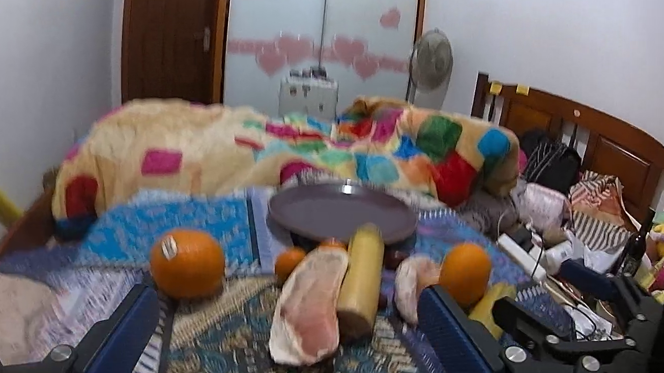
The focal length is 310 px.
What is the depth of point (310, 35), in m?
2.011
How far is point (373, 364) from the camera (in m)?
0.194
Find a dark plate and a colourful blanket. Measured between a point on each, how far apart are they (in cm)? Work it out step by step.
Dark plate: at (317, 213), depth ≈ 41.0 cm
Colourful blanket: at (162, 144), depth ≈ 69.1 cm
Difference in the image plane ≈ 36.8 cm
Depth difference = 69.1 - 41.0 = 28.1 cm
Straight-line distance = √(difference in the image plane² + depth difference²) = √(36.8² + 28.1²) = 46.3 cm
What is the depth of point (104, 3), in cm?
186.8
